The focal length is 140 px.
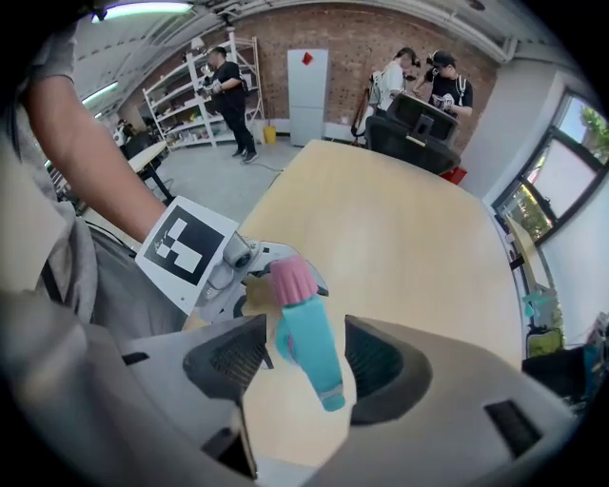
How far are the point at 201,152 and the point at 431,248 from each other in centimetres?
379.3

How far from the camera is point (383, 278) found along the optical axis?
0.277m

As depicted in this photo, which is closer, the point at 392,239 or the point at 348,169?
the point at 392,239

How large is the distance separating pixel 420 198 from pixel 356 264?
392mm

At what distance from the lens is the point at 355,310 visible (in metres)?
0.246

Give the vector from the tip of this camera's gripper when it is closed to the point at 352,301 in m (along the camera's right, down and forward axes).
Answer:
(0.100, 0.050, 0.149)

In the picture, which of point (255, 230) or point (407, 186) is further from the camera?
point (407, 186)

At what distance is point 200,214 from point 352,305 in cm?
27.0

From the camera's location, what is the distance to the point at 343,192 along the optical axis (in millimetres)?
402

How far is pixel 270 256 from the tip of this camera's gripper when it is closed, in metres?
0.085

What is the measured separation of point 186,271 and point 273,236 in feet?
0.760

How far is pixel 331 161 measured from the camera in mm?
492

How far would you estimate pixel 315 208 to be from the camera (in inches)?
14.43

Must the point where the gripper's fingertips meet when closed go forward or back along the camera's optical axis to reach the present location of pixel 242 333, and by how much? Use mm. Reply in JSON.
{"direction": "back", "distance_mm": 32}

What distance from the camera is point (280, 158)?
204.7 centimetres

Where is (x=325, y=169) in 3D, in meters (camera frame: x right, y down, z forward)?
(0.078, -0.267, 0.460)

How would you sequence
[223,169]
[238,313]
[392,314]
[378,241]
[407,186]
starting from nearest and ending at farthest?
[238,313], [392,314], [378,241], [407,186], [223,169]

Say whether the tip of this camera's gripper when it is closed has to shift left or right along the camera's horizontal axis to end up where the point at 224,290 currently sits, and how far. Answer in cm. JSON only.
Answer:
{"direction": "left", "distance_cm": 7.4}

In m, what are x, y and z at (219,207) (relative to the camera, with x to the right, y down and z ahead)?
(-1.007, -0.466, 1.548)

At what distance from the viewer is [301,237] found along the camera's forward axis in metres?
0.324

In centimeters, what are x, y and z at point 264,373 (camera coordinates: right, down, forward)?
(-6.6, 21.2, 19.0)

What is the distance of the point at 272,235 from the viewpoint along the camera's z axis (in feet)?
1.066

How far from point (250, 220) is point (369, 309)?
1.095ft

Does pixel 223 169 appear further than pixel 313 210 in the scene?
Yes

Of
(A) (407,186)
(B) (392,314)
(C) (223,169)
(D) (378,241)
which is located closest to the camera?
(B) (392,314)

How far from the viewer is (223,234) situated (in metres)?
0.122

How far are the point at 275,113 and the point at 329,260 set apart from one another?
131.46 inches
